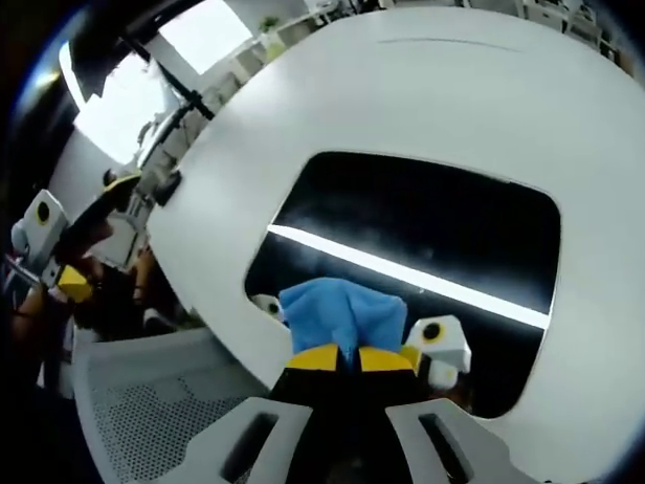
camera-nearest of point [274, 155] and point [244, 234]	Point [244, 234].
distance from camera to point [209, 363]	175 millimeters.
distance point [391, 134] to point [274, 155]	145 millimeters.
